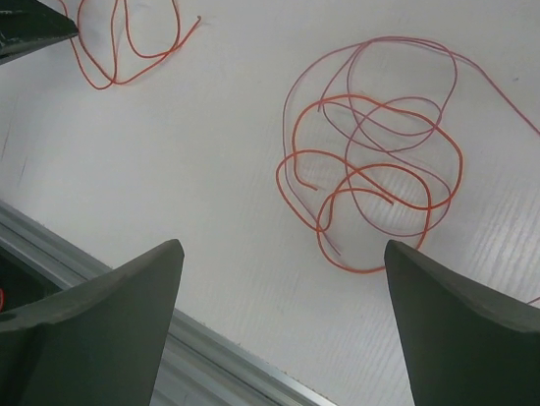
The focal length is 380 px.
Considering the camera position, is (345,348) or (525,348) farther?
(345,348)

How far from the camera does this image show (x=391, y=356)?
0.877ft

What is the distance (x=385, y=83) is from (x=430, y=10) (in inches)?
2.23

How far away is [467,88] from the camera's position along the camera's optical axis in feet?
0.826

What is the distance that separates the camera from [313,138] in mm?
296

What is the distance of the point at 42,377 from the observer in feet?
0.221

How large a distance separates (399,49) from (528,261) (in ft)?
0.548

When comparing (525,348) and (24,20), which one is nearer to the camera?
(525,348)

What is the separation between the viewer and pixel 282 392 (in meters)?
0.303

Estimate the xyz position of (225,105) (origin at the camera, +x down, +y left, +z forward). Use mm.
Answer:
(-83, 38, 329)

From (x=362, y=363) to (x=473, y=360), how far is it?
0.216 meters

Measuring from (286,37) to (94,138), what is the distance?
8.54 inches

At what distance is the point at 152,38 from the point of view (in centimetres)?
36.3

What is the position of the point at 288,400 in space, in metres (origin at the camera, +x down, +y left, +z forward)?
(0.157, -0.015, 0.301)

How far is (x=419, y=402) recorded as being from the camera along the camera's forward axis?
0.111 metres

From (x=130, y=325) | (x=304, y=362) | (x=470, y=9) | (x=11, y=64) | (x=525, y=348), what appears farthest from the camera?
(x=11, y=64)

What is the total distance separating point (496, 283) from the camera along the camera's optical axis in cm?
24.1

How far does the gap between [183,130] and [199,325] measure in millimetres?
173

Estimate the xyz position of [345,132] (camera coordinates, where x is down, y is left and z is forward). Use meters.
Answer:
(-0.053, -0.056, 0.286)

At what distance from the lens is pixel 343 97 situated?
28.7 cm

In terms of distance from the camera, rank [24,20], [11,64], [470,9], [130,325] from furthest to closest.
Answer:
[11,64] → [24,20] → [470,9] → [130,325]

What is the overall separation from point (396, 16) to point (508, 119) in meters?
0.107

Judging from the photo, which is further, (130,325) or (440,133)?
(440,133)
